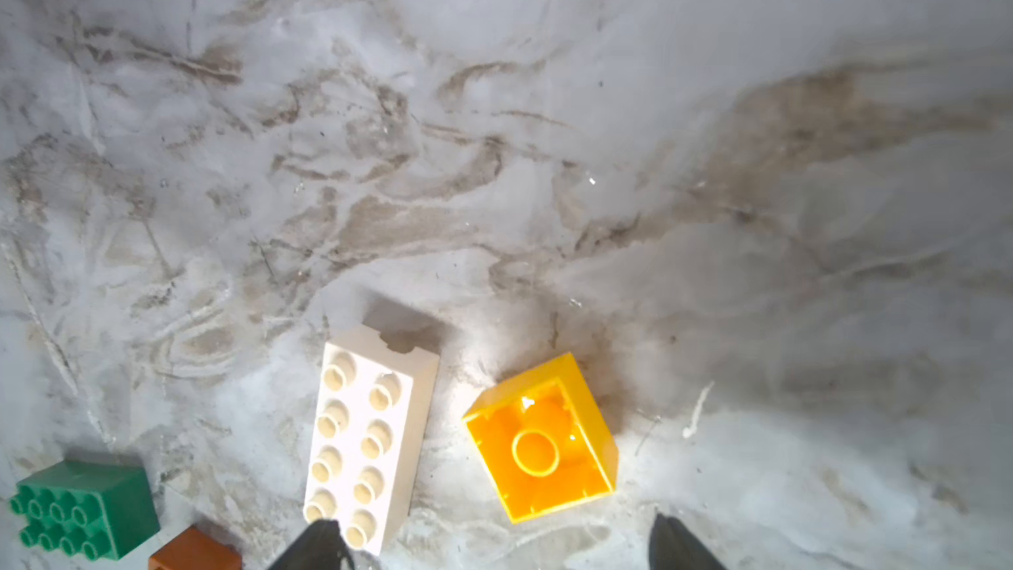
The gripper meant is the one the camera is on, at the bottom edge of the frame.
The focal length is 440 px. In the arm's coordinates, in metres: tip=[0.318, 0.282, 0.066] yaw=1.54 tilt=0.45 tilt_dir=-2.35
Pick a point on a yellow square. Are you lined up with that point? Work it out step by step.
Yellow square: at (538, 438)
Going straight down, the gripper lands at: (531, 477)
Offset right in the image ~ 0.001 m
Offset up in the image ~ 0.011 m
Image right, in the arm's axes = (cos(yaw), sin(yaw)) = (cos(1.54), sin(1.54)) = (0.031, 1.000)
Image up, in the arm's axes = (-sin(yaw), cos(yaw)) = (-1.000, 0.031)
Move = offset right * image right + offset up * image up = 0.001 * (0.031, 1.000) + 0.011 * (-1.000, 0.031) = (-0.011, 0.001) m
Goal = tip + move = (0.318, 0.282) + (-0.011, 0.001) = (0.307, 0.283) m
Length of the move = sqrt((-0.011)**2 + 0.001**2) = 0.011 m
Lined up (within 0.02 m)? 0.011 < 0.02, so yes
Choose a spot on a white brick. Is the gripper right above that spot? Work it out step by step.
White brick: at (371, 438)
Going straight down, the gripper lands at: (531, 477)
Offset right in the image ~ -0.050 m
Offset up in the image ~ 0.002 m
Image right, in the arm's axes = (cos(yaw), sin(yaw)) = (cos(1.54), sin(1.54)) = (0.031, 1.000)
Image up, in the arm's axes = (-sin(yaw), cos(yaw)) = (-1.000, 0.031)
Move = offset right * image right + offset up * image up = -0.050 * (0.031, 1.000) + 0.002 * (-1.000, 0.031) = (-0.004, -0.050) m
Goal = tip + move = (0.318, 0.282) + (-0.004, -0.050) = (0.314, 0.232) m
Length of the move = sqrt((-0.004)**2 + (-0.050)**2) = 0.050 m
Lined up (within 0.02 m)? 0.050 >= 0.02, so no
